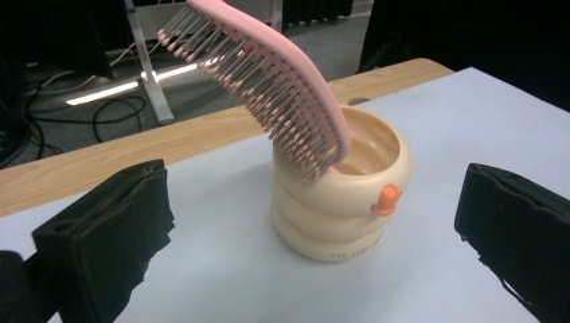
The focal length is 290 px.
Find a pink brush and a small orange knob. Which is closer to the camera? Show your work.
Pink brush: pixel (269, 74), depth ≈ 11.6 cm
Small orange knob: pixel (389, 201), depth ≈ 18.3 cm
Compare the depths: 11.6 < 18.3
Closer to the camera: pink brush
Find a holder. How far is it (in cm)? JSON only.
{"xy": [343, 202], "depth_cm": 18.6}
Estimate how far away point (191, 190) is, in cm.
29.3
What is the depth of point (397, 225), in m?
0.28
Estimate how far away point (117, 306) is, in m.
0.07
